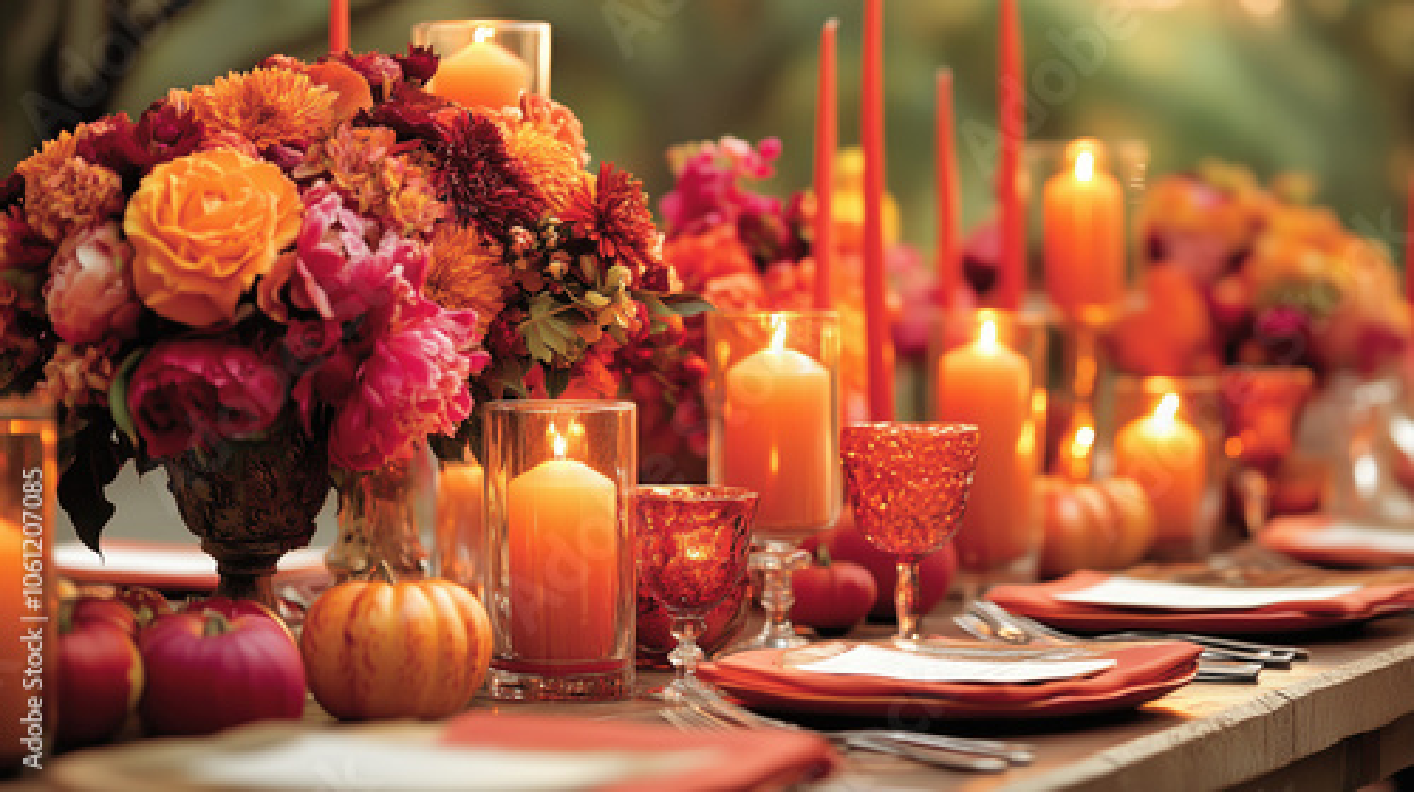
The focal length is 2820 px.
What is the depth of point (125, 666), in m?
1.306
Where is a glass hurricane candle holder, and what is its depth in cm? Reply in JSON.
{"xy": [776, 439], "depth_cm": 161.6}
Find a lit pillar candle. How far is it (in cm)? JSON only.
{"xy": [1002, 448], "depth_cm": 188.6}
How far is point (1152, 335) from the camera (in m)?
2.507
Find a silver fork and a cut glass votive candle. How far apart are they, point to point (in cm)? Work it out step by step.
Silver fork: pixel (861, 739), depth: about 134.9 cm
Cut glass votive candle: pixel (561, 550), depth: about 147.5 cm
Difference across the image: about 17.1 cm
Depth difference = 147.5 - 134.9 = 12.6 cm
Straight-line distance = sqrt(difference across the image^2 + depth difference^2) = sqrt(17.1^2 + 12.6^2) = 21.2 cm
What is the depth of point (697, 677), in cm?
146.1
